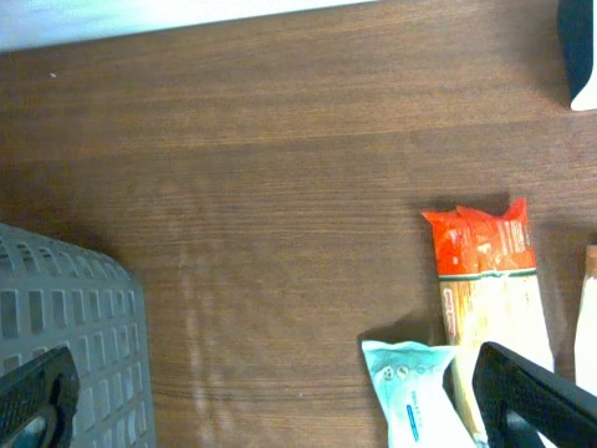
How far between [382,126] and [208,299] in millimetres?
258

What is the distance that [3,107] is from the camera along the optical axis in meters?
0.489

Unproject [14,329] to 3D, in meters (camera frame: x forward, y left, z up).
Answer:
(0.223, 0.164, -0.061)

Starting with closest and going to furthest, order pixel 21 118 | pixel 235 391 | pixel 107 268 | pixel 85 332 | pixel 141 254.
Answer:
pixel 85 332
pixel 107 268
pixel 235 391
pixel 141 254
pixel 21 118

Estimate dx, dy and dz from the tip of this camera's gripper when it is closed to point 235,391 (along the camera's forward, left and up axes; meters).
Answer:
(0.313, 0.059, -0.137)

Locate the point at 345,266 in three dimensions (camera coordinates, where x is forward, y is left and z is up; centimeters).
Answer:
(41.2, -4.6, -4.3)

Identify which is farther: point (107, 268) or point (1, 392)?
point (107, 268)

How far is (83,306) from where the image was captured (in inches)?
12.12

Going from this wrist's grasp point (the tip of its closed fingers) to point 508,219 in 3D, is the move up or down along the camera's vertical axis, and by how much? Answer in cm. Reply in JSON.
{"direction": "up", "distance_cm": 3.8}

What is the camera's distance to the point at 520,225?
363mm

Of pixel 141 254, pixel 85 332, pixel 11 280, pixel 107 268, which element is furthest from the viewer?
pixel 141 254

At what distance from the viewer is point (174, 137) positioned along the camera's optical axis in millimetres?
454

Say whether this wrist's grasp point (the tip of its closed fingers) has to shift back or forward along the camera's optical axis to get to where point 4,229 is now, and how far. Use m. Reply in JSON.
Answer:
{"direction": "forward", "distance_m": 0.162}

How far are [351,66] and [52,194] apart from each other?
1.231ft

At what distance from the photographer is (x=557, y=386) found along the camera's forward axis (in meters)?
0.073

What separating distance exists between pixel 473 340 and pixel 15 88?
0.594 m

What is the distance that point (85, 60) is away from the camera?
0.483m

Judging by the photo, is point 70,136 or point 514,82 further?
point 70,136

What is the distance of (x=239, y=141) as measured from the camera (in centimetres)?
44.4

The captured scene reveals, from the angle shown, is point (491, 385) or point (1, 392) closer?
point (1, 392)

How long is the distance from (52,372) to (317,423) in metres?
0.359

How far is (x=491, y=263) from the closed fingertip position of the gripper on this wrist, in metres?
0.312

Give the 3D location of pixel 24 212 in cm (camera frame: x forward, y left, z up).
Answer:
(46.6, 33.0, 1.4)

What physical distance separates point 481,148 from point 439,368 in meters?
0.217

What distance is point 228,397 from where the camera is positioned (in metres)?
0.408

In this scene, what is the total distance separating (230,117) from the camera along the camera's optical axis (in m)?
0.449

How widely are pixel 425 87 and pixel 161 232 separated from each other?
322 mm
